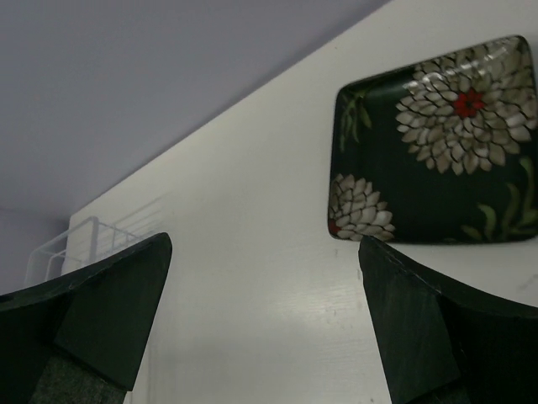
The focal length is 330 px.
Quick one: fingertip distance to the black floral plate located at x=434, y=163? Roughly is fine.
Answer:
Distance is 25 centimetres.
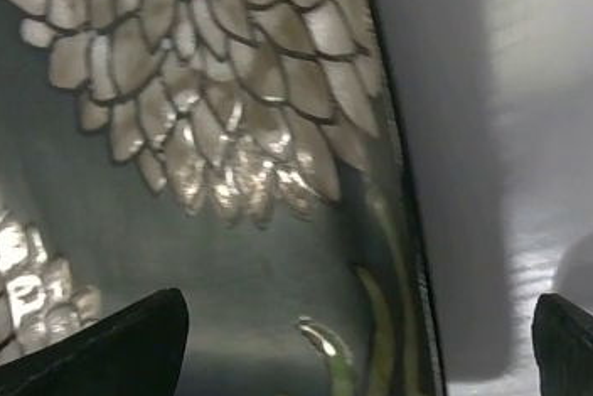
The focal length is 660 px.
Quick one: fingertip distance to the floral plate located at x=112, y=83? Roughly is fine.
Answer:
Distance is 9 centimetres.
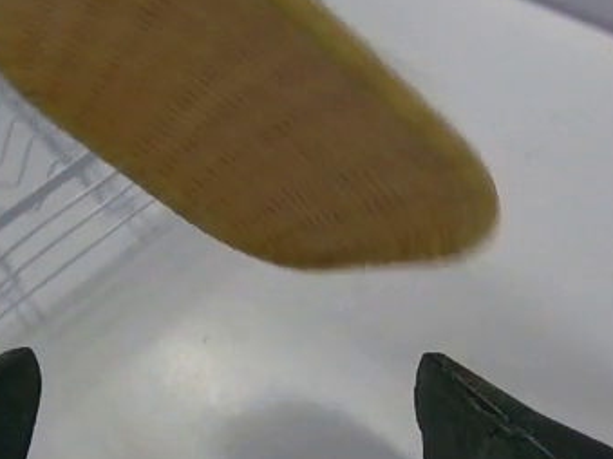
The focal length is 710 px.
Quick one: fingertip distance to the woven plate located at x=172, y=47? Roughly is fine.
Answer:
Distance is 13 centimetres.
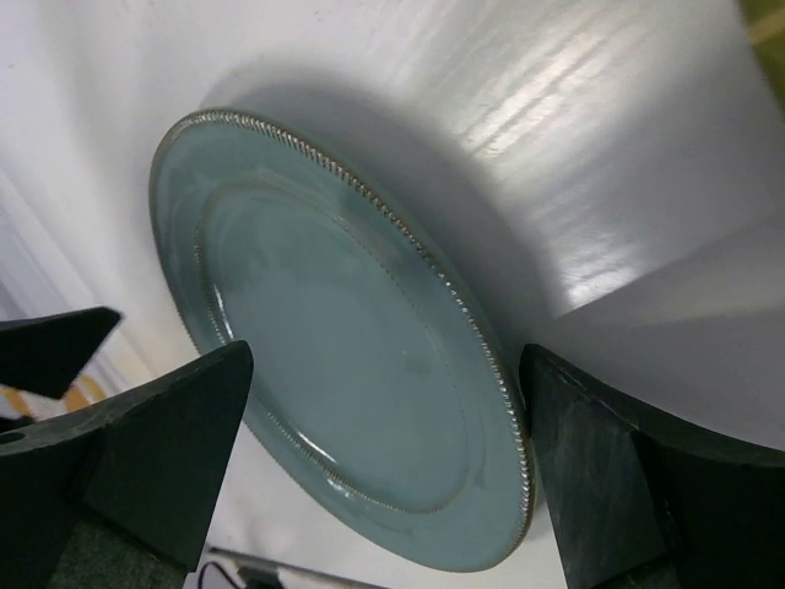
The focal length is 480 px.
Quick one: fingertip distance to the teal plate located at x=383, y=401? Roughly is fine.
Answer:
Distance is 5 centimetres.
